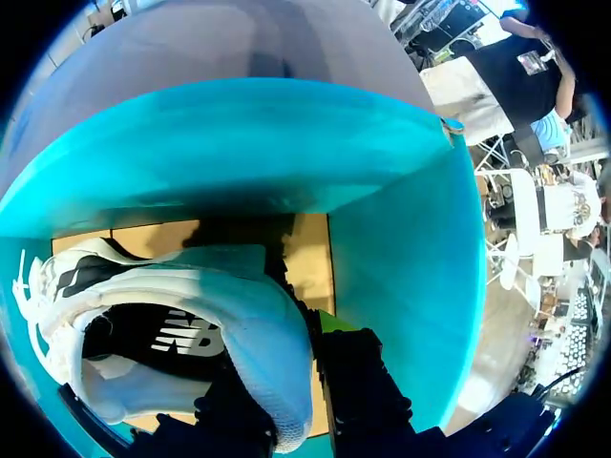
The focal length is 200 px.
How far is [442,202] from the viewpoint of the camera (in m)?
0.061

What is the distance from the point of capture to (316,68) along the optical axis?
0.195m

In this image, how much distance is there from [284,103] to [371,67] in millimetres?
312

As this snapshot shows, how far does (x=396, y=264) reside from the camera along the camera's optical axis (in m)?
0.093

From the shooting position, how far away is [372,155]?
64 millimetres

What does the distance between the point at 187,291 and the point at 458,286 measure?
10.5 centimetres

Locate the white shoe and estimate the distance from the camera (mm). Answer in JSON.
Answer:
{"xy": [192, 297], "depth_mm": 70}

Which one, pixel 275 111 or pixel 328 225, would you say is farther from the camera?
pixel 328 225

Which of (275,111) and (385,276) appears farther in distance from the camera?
(385,276)

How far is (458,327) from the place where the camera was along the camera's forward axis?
0.174ft

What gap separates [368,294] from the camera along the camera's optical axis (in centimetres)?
12.2

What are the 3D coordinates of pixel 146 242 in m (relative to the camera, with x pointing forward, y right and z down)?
(0.138, -0.139, 0.008)

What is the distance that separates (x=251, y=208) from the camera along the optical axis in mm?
130

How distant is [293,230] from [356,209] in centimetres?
6.2

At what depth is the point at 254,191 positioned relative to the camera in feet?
0.311

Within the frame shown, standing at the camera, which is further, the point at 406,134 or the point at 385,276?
the point at 385,276

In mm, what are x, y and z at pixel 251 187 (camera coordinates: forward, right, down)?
(89, -24, -21)

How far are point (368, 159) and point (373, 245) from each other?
2.34 inches
